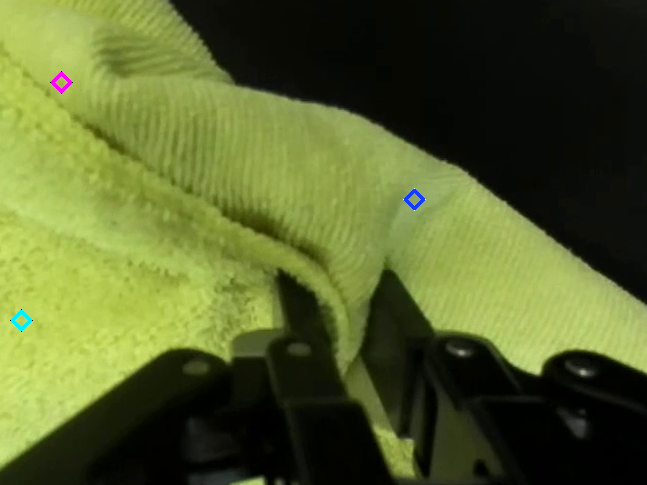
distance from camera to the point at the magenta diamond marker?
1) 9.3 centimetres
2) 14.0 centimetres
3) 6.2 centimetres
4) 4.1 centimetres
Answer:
2) 14.0 centimetres
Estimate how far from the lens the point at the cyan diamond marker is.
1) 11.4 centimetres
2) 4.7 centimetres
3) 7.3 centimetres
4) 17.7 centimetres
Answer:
4) 17.7 centimetres
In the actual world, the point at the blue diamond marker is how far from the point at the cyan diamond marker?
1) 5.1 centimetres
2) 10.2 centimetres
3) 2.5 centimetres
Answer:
2) 10.2 centimetres
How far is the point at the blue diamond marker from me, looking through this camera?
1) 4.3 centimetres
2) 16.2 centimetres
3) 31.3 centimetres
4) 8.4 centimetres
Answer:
2) 16.2 centimetres
